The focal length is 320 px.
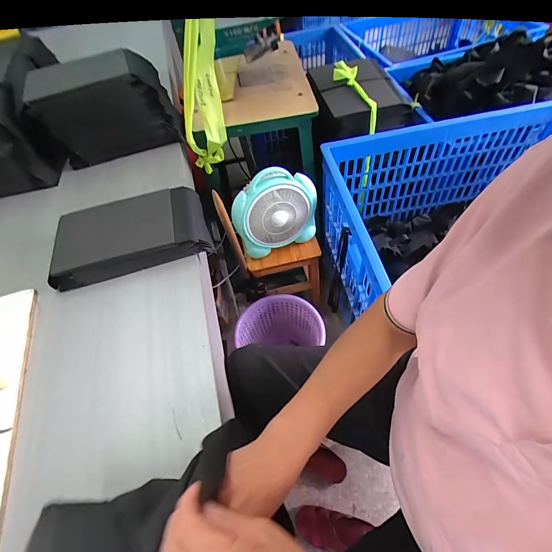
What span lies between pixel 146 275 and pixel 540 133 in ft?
4.223

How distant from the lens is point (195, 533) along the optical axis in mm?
244

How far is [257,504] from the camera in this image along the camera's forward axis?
302mm

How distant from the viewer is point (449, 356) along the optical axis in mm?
280

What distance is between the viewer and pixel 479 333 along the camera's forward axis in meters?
0.255

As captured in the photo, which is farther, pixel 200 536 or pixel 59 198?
pixel 59 198

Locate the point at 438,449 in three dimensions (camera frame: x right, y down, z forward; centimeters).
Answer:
(15.1, 16.2, 30.3)

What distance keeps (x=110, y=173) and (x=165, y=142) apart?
0.151 meters

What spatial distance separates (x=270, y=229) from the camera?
89.6 cm

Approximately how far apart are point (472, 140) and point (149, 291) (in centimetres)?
107.6

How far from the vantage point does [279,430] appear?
1.153 feet

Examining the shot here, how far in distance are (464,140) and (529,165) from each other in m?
0.983

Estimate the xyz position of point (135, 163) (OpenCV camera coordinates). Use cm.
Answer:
(-33.8, -27.1, 78.0)

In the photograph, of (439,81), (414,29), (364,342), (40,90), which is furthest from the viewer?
(414,29)

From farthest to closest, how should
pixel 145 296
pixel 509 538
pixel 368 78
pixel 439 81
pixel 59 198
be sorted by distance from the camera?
1. pixel 439 81
2. pixel 368 78
3. pixel 59 198
4. pixel 145 296
5. pixel 509 538

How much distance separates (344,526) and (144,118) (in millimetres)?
1149

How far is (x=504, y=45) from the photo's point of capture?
1158 mm

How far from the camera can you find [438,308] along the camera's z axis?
0.290 m

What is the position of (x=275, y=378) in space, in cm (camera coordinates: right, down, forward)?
(-0.1, 17.2, 54.6)

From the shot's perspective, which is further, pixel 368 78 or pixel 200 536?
pixel 368 78

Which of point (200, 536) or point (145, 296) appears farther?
point (145, 296)

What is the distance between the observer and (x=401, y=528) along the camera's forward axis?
492 mm

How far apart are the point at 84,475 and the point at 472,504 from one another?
42.6 centimetres
